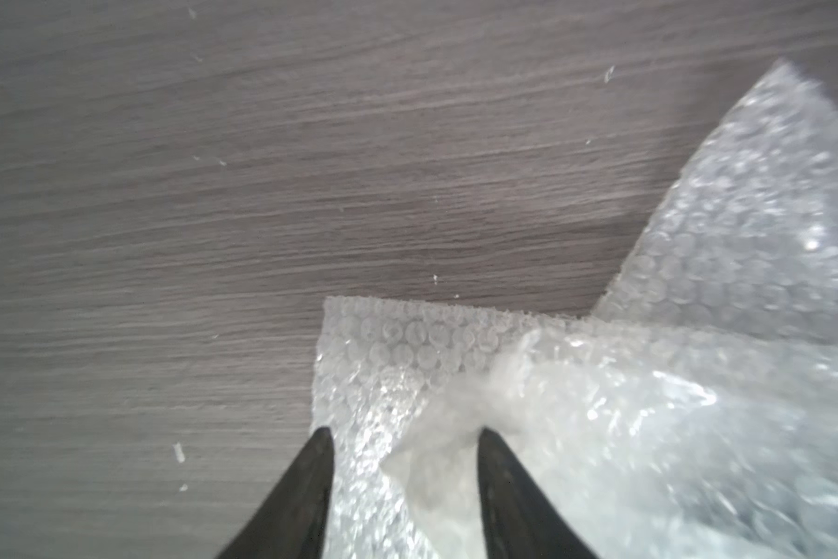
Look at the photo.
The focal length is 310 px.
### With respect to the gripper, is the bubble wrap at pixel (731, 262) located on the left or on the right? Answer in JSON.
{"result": "right"}

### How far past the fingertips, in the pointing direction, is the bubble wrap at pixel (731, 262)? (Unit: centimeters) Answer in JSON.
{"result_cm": 4.7}

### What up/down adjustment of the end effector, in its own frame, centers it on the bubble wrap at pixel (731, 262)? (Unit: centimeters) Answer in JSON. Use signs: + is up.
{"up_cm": 3.7}

